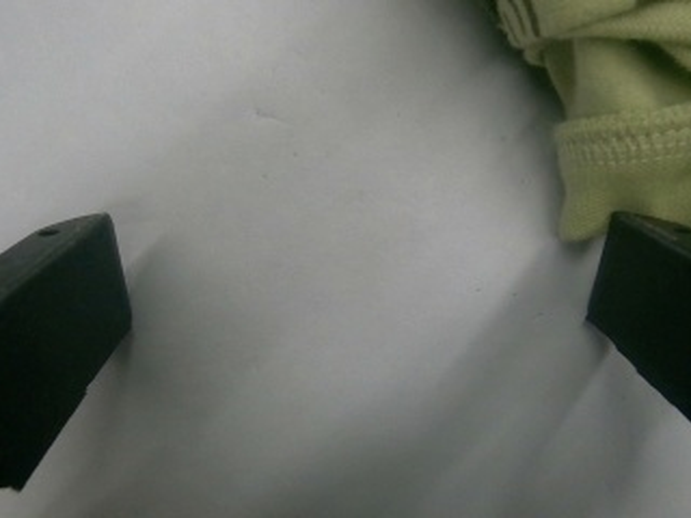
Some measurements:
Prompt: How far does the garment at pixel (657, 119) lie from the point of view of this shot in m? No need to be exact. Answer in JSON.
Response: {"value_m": 0.08}

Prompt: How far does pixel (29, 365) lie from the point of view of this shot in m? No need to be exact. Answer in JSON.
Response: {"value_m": 0.06}

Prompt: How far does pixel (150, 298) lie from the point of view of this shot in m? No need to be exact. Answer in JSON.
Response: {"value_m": 0.09}

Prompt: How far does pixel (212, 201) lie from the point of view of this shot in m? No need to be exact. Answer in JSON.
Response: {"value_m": 0.10}

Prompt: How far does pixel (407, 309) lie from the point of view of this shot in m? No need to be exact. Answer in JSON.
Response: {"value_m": 0.10}

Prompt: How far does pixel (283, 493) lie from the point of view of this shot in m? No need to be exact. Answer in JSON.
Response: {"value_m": 0.09}

